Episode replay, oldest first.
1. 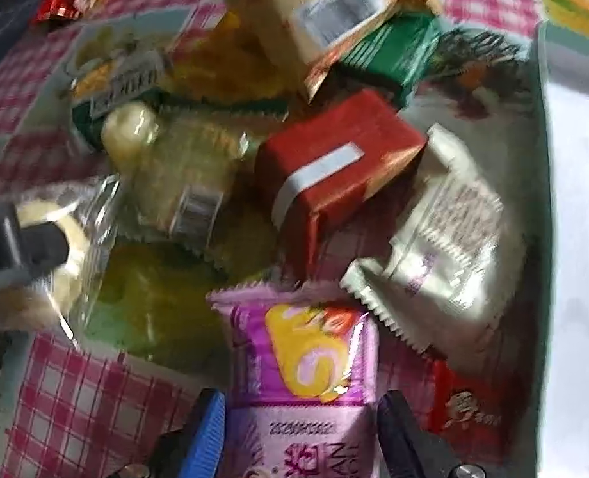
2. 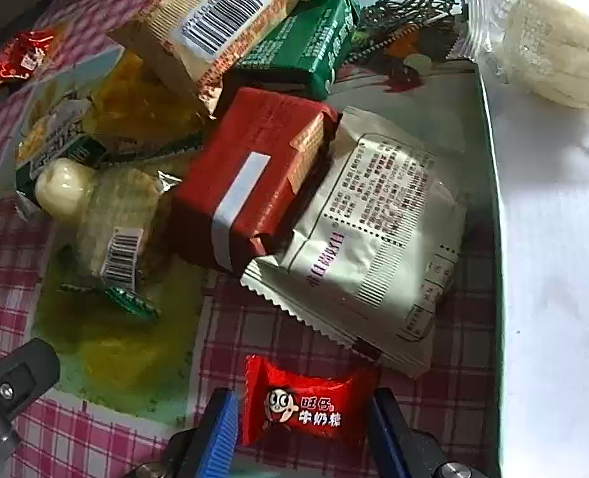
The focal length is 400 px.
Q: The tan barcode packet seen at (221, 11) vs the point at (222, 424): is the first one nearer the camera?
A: No
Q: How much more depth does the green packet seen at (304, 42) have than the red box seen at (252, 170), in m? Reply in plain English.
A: Behind the red box seen at (252, 170), at a greater camera distance, sits the green packet seen at (304, 42), by 0.022 meters.
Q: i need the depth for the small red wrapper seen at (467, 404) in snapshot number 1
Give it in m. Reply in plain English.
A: The small red wrapper seen at (467, 404) in snapshot number 1 is at a depth of 0.126 meters.
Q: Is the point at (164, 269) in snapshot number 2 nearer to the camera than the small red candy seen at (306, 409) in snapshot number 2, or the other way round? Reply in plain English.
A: Between the small red candy seen at (306, 409) in snapshot number 2 and the point at (164, 269) in snapshot number 2, the one closer to the camera is the small red candy seen at (306, 409) in snapshot number 2.
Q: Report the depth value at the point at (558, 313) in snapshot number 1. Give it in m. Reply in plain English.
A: The range from the camera to the point at (558, 313) in snapshot number 1 is 0.134 meters.
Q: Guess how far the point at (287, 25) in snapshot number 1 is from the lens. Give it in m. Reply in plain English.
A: The point at (287, 25) in snapshot number 1 is at a depth of 0.146 meters.
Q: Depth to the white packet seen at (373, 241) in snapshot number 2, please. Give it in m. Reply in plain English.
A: As far as I can tell, the white packet seen at (373, 241) in snapshot number 2 is 0.119 meters from the camera.
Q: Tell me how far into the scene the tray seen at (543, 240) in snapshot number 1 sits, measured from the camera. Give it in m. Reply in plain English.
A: The tray seen at (543, 240) in snapshot number 1 lies at roughly 0.131 meters from the camera.
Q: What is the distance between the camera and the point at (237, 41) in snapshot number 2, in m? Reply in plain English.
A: The picture puts the point at (237, 41) in snapshot number 2 at a depth of 0.143 meters.
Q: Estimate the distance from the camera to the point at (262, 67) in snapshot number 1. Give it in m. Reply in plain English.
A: Along the camera's viewing axis, the point at (262, 67) in snapshot number 1 is 0.170 meters out.
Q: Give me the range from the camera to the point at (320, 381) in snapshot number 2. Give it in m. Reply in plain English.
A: The picture puts the point at (320, 381) in snapshot number 2 at a depth of 0.115 meters.
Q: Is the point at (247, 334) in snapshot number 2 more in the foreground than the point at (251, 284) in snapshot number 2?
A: No
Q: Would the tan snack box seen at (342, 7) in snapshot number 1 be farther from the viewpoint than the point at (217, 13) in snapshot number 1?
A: No
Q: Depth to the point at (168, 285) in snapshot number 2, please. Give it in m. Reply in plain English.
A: Relative to the camera, the point at (168, 285) in snapshot number 2 sits at a depth of 0.161 meters.
